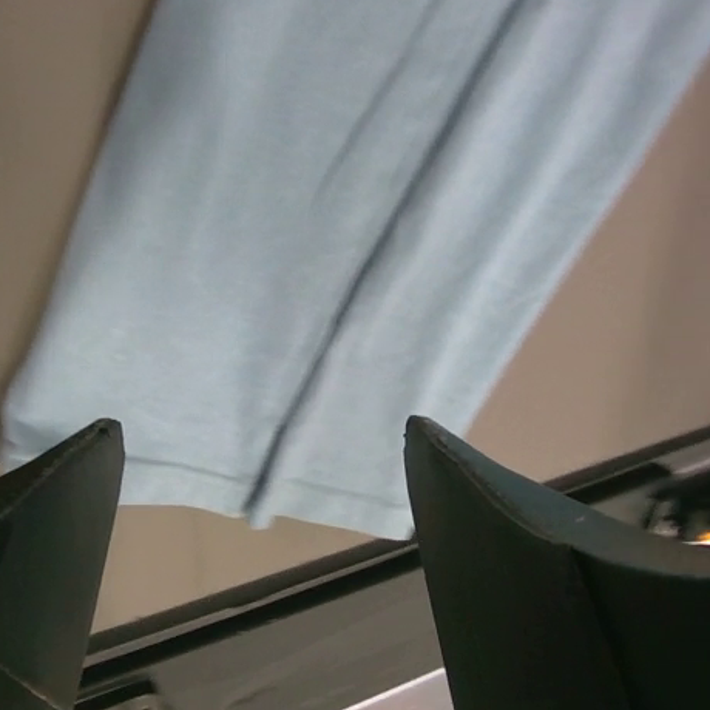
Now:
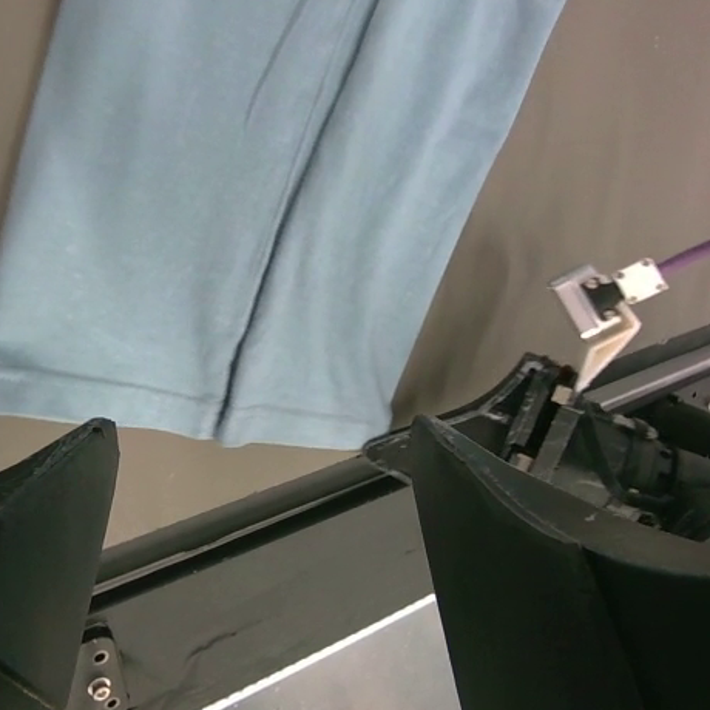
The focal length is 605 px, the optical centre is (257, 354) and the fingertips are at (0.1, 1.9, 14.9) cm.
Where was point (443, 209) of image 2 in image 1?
[519, 291]
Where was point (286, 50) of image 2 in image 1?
[372, 128]
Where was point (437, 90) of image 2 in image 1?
[533, 169]
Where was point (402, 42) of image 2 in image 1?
[501, 118]
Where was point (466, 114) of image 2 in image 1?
[562, 194]
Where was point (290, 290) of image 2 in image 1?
[343, 371]
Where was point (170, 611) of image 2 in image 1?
[213, 668]
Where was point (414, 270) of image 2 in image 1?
[478, 353]
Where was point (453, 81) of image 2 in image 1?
[552, 158]
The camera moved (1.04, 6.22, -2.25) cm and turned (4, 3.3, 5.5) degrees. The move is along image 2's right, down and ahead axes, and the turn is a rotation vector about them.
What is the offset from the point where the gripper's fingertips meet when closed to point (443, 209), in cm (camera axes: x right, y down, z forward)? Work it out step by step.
Same point in image 1: (519, 291)
Lens distortion: small
Without the rotation = (519, 291) rotated by (-4, -3.3, -5.5) degrees = (472, 312)
Parallax in y = 312 - 209 = 103 px
Pixels from centre = 312 - 354 = -42 px
Depth = (focal length × move down - pixels from centre × move ahead) / parallax = (605 × 6.22 - (-42) × (-2.25)) / 103 = (3763.1 - 94.5) / 103 = 3668.6 / 103 = 35.6 cm
Right of the camera = (x - centre x) × depth / focal length = (443 - 257) × 35.6 / 605 = 10.9 cm
Down from the camera = (y - centre y) × depth / focal length = (209 - 354) × 35.6 / 605 = -8.5 cm
Offset = (right, down, depth) - fingertips = (10.9, -8.5, 35.6) - (0.1, 1.9, 14.9) = (10.8, -10.4, 20.7) cm
Between the fingers? no
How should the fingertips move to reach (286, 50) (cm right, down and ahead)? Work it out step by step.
Same point in image 1: (372, 128)
Lens distortion: small
Without the rotation = (372, 128) rotated by (-4, -3.3, -5.5) degrees = (315, 169)
Parallax in y = 169 - 50 = 119 px
Pixels from centre = 169 - 354 = -185 px
Depth = (focal length × move down - pixels from centre × move ahead) / parallax = (605 × 6.22 - (-185) × (-2.25)) / 119 = (3763.1 - 416.25) / 119 = 3346.85 / 119 = 28.1 cm
Right of the camera ≈ 1.3 cm
Down from the camera ≈ -14.3 cm
Offset = (right, down, depth) - fingertips = (1.3, -14.3, 28.1) - (0.1, 1.9, 14.9) = (1.2, -16.2, 13.2) cm
Between the fingers? no
